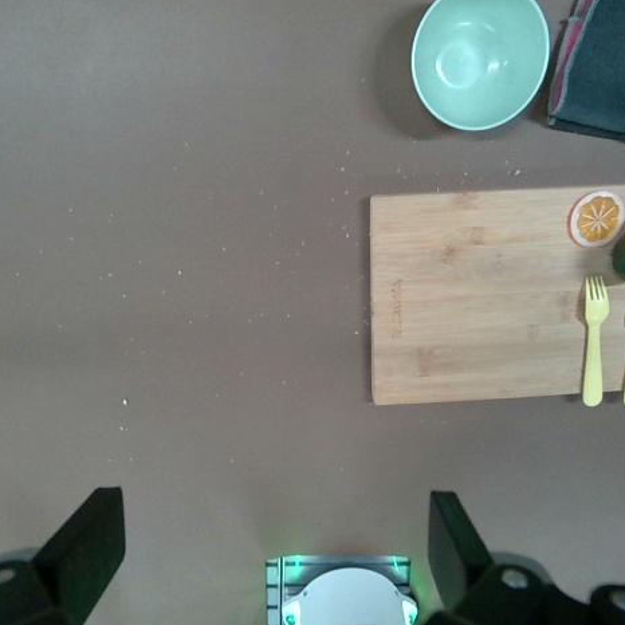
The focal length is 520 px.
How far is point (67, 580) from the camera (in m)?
0.117
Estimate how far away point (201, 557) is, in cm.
69.0
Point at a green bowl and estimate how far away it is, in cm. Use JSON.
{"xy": [480, 51], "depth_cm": 47.5}
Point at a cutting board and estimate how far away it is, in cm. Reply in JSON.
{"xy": [480, 271], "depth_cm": 54.8}
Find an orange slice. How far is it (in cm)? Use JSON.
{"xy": [597, 217], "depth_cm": 52.8}
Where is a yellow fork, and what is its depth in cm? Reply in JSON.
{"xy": [597, 293], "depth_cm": 55.1}
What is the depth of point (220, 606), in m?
0.721
